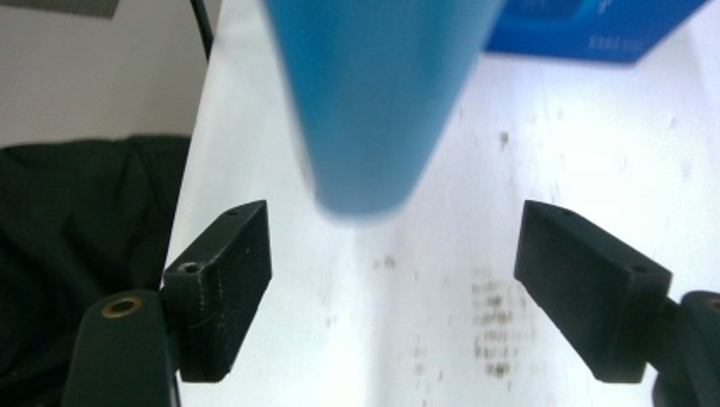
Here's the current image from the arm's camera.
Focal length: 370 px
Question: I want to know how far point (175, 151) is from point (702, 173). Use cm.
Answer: roughly 51 cm

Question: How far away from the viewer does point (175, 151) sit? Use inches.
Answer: roughly 16 in

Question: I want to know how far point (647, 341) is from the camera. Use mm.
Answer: roughly 69 mm

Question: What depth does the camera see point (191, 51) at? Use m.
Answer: roughly 1.12 m

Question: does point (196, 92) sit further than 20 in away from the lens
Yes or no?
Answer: yes

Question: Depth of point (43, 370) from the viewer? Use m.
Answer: roughly 0.35 m

